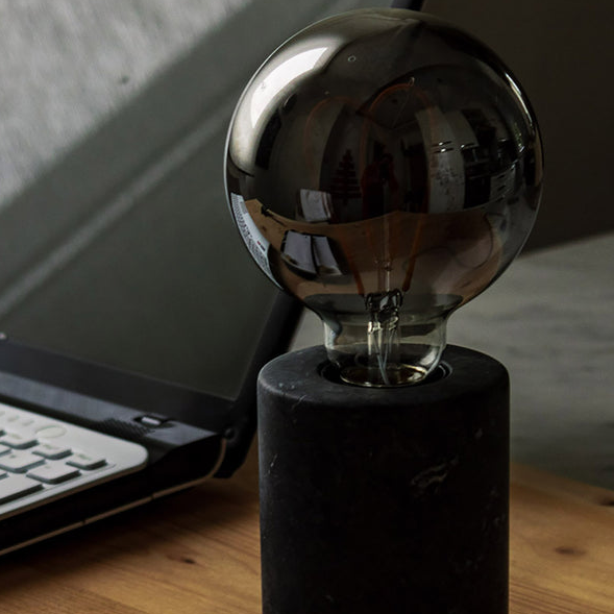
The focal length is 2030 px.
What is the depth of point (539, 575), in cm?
73.1
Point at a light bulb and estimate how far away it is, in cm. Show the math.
Position in the image: (383, 181)
Endpoints: (379, 9), (386, 385)
Size in pixels = sqrt((386 - 379)^2 + (385 - 9)^2) = 376 px
Actual size: about 10.6 cm
Depth = focal length * actual size / size in pixels = 2030 * 10.6 / 376 = 57.2 cm
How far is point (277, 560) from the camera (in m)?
0.598
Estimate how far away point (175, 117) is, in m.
0.907
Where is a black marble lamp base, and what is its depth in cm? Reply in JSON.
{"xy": [384, 563], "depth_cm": 58.0}
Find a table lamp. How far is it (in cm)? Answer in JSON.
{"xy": [383, 390], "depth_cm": 57.9}
